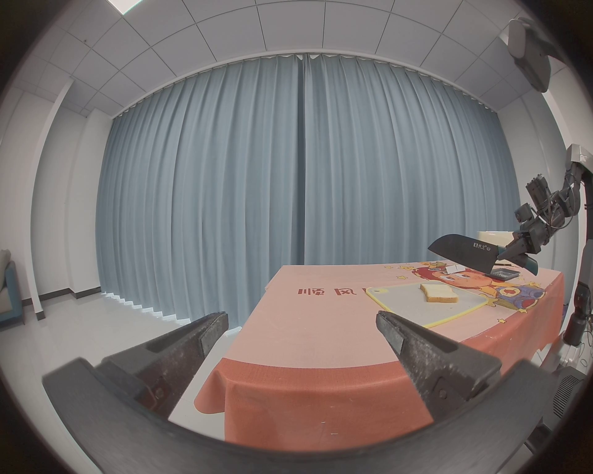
The distance from the camera to pixel (384,226) is 114.9 centimeters.
The distance from the camera to pixel (270,151) is 115.0 centimeters.
The distance from the camera to pixel (401,117) is 112.5 centimeters.
The distance from the camera to pixel (366,142) is 114.8 centimeters.
The distance from the camera to pixel (234,160) is 121.0 centimeters.
